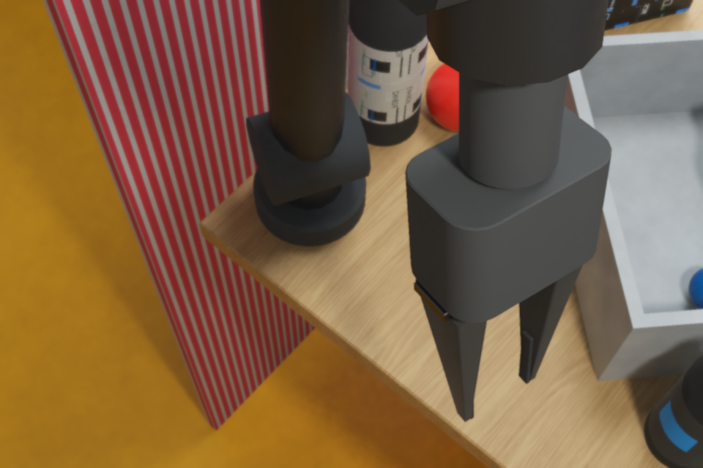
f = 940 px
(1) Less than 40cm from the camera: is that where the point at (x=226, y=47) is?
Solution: nope
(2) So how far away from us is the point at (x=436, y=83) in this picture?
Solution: 94.6cm
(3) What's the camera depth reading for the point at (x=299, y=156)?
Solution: 81.8cm
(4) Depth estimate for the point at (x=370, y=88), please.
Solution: 89.9cm
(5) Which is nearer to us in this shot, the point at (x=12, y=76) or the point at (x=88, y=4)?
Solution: the point at (x=88, y=4)
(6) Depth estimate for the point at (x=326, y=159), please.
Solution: 82.9cm
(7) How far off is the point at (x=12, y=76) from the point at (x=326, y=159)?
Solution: 151.2cm
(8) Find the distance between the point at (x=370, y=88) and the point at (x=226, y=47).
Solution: 18.0cm
